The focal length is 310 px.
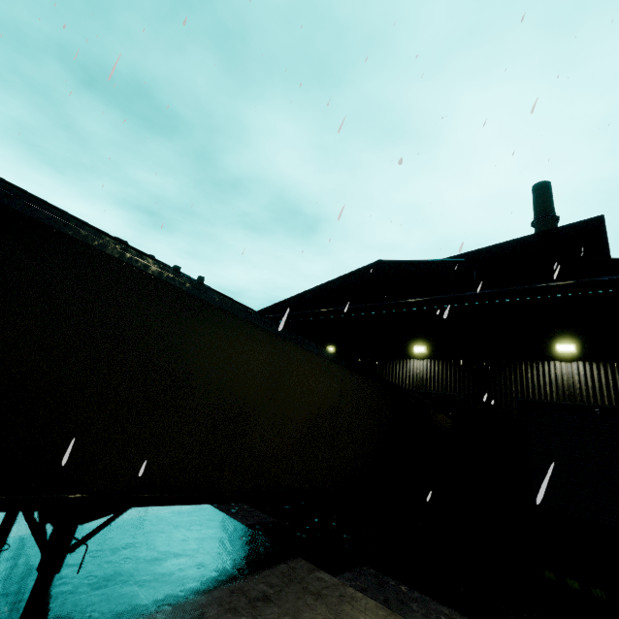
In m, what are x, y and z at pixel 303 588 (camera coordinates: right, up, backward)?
(-0.10, -4.05, -4.48)

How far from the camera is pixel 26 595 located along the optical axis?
3.58m

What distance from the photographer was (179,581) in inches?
166

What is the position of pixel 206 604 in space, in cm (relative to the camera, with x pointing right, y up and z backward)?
(-129, -368, -385)

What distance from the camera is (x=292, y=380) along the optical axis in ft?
18.8

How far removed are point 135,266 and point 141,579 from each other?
418cm

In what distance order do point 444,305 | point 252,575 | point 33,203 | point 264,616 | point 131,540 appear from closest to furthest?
point 33,203, point 264,616, point 252,575, point 131,540, point 444,305

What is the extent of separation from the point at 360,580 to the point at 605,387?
9.47m

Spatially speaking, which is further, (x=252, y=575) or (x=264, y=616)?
(x=252, y=575)

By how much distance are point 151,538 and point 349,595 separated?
3372 mm

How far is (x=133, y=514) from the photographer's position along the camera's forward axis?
241 inches

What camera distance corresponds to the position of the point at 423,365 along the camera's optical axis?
1360cm

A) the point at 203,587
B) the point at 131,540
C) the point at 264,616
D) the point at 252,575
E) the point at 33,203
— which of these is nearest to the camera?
the point at 33,203

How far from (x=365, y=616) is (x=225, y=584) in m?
1.93

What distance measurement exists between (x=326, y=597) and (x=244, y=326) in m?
4.03

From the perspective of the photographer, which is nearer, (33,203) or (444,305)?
(33,203)

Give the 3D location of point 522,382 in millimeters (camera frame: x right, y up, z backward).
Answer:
(7606, -2657, -11123)

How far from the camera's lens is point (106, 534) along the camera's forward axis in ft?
17.1

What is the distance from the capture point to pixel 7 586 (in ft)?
12.1

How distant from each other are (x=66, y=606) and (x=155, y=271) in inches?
156

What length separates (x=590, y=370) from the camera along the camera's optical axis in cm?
1007

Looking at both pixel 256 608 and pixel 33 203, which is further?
pixel 256 608

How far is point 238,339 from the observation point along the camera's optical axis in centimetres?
491
